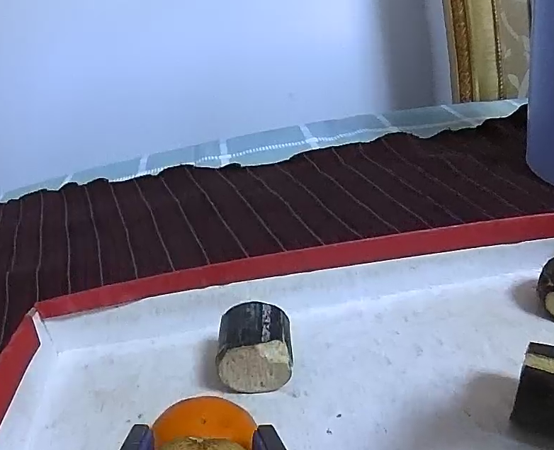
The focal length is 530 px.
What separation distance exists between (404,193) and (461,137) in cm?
14.0

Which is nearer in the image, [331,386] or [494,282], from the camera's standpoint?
[331,386]

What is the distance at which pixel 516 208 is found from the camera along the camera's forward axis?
0.367m

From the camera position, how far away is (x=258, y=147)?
0.559 m

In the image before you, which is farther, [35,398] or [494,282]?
[494,282]

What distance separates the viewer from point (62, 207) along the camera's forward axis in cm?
48.6

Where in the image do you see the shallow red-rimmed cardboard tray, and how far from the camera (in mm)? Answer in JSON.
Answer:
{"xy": [137, 297], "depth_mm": 269}

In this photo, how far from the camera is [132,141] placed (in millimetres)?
848

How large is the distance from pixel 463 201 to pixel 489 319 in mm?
147

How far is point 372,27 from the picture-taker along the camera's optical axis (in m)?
0.774

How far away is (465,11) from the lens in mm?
648

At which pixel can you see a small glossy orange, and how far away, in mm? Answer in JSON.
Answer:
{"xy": [205, 422], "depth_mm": 177}

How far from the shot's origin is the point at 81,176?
1.882 feet

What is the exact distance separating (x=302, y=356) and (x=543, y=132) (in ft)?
0.964

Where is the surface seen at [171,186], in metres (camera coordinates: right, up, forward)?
(-0.096, 0.037, 0.482)

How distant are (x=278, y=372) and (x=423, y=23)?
70.2 cm

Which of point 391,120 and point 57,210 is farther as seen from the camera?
point 391,120

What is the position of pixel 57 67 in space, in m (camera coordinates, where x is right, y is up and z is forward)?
(-0.344, 0.267, 0.787)

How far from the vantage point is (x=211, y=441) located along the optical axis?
0.422ft
